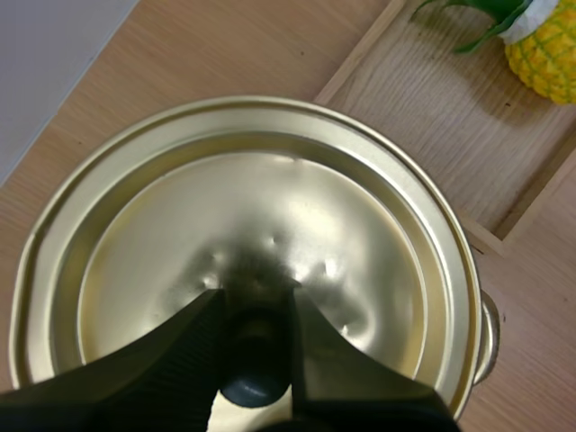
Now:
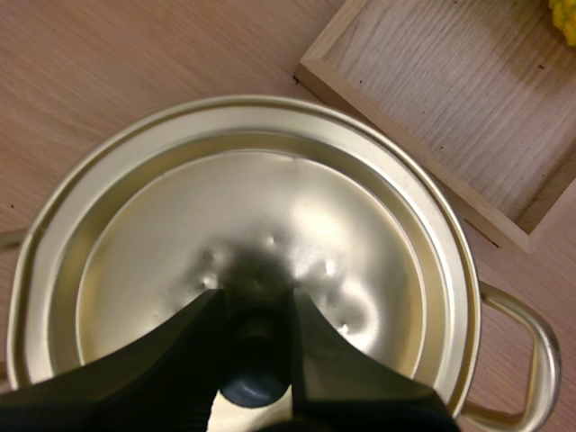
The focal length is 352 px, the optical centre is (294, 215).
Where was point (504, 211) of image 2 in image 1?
[483, 222]
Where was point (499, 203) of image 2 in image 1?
[478, 216]
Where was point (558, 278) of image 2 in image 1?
[540, 282]
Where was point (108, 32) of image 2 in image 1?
[170, 91]
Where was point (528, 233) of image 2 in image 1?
[501, 239]
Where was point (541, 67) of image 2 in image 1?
[507, 104]
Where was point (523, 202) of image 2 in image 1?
[500, 214]
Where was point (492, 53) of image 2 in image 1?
[465, 95]
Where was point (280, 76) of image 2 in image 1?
hidden
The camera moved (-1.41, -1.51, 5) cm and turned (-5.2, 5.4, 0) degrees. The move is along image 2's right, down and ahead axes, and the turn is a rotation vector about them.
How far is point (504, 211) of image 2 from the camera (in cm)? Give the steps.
Same point in image 1: (483, 222)
Lens distortion: small
Without the rotation = (483, 222) rotated by (5.2, -5.4, 0) degrees = (443, 190)
Disparity in x = 443 - 504 = -61 px
Pixels from centre = 443 - 294 = 149 px
Depth = (focal length * move right - pixels from centre * move ahead) / disparity = (352 * (-1.41) - 149 * 5) / (-61) = (-496.32 - 745) / (-61) = -1241.32 / (-61) = 20.3 cm
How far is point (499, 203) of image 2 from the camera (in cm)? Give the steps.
Same point in image 1: (478, 216)
Lens distortion: small
Without the rotation = (478, 216) rotated by (5.2, -5.4, 0) degrees = (438, 185)
Disparity in x = 438 - 499 = -61 px
Pixels from centre = 438 - 294 = 144 px
Depth = (focal length * move right - pixels from centre * move ahead) / disparity = (352 * (-1.41) - 144 * 5) / (-61) = (-496.32 - 720) / (-61) = -1216.32 / (-61) = 19.9 cm
